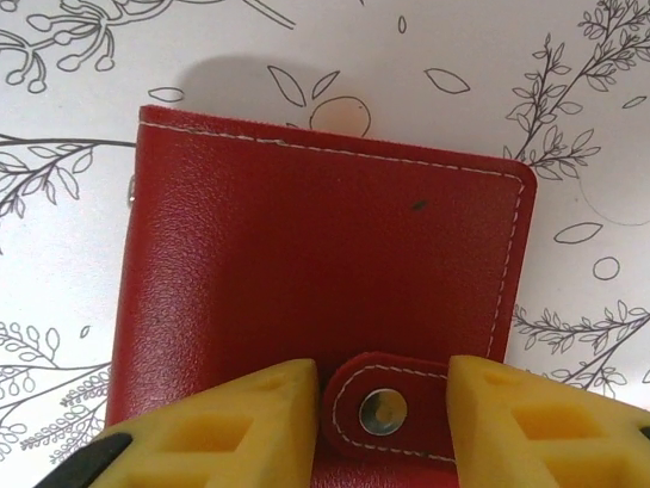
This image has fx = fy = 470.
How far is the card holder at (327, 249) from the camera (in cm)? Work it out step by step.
Physical span ≈ 7.5 cm
Edges: (122, 279), (507, 338)
Apparent span = √((507 − 122)² + (338 − 279)²) = 389 px
Distance from the camera = focal length × physical span / apparent span = 470 × 7.5 / 389 = 9.1 cm
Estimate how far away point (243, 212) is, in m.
0.085
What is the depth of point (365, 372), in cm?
8.7
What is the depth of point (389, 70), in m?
0.097
